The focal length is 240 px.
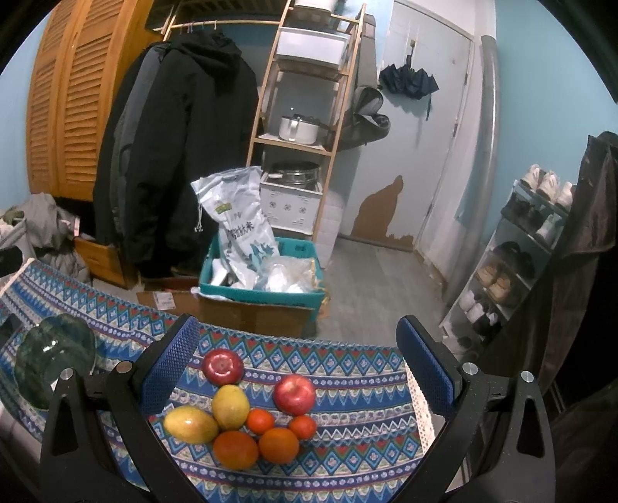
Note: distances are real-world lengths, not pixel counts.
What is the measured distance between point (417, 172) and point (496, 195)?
0.634 m

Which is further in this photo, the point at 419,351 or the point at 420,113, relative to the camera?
the point at 420,113

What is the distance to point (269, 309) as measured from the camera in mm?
653

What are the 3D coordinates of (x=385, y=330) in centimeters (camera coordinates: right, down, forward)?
(42.5, 39.3, 107.8)

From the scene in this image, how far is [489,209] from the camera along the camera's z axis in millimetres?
1089

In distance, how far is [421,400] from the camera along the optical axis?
36.1 cm

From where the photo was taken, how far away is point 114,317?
39.7 centimetres

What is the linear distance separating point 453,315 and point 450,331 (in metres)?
0.092

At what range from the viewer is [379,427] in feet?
1.068

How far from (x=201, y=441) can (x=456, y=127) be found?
2083mm

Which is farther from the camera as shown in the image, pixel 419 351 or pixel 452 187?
pixel 452 187

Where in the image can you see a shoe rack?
(513,271)

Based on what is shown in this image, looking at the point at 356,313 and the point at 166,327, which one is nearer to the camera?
the point at 166,327

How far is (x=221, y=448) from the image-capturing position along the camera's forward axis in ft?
0.763

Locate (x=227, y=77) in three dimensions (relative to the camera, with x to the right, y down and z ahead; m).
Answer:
(-0.253, -0.610, 0.657)

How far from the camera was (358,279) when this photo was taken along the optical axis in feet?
4.597

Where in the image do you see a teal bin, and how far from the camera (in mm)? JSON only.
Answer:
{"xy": [267, 286], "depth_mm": 661}

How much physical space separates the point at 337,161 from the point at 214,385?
3.368ft

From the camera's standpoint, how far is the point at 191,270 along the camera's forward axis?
0.940 m
